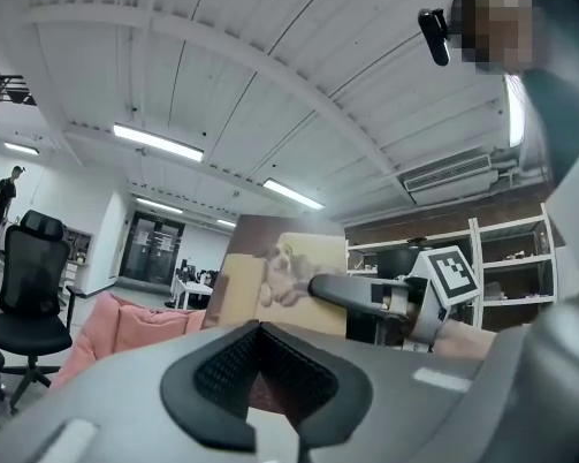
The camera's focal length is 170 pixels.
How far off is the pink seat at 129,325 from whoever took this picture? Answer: about 22.5in
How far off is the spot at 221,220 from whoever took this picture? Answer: about 186.4in
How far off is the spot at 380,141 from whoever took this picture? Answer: about 80.9in
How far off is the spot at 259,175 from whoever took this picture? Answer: about 121.1in
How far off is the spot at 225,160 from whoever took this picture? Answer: about 105.6in
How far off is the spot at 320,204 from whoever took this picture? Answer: about 124.1in
